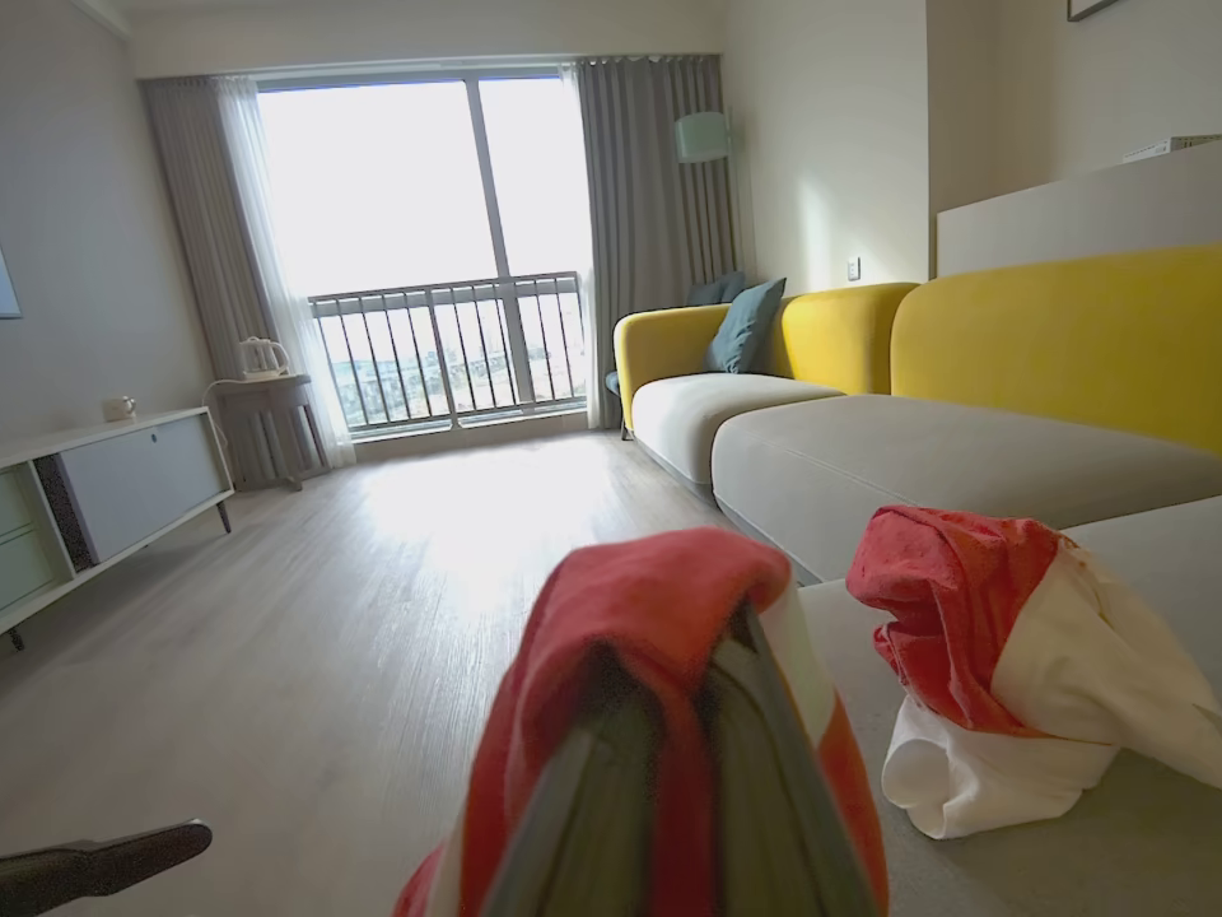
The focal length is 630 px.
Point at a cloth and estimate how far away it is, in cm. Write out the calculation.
Pixel: (1053, 679)
Edge pixels: (1023, 520), (1069, 808)
Apparent span = sqrt((1069 - 1023)**2 + (808 - 520)**2) = 292 px
Actual span ~ 13.9 cm
Depth = focal length * actual span / apparent span = 630 * 13.9 / 292 = 30.0 cm
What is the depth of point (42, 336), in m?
2.071
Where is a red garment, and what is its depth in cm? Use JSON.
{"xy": [951, 568], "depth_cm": 31.5}
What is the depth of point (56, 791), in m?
1.025
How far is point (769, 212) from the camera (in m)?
3.319
